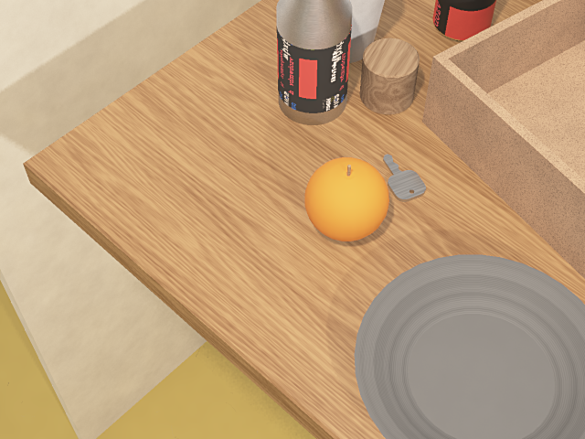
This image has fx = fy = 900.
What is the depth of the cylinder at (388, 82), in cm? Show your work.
Actual span ≈ 6.3 cm
Edges: (386, 114), (392, 38)
Span in pixels = sqrt((392 - 386)^2 + (114 - 38)^2) = 76 px
Distance from the camera = focal length * actual span / span in pixels = 900 * 6.3 / 76 = 74.6 cm
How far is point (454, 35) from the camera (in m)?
0.814
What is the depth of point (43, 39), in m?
0.899
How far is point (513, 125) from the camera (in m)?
0.662
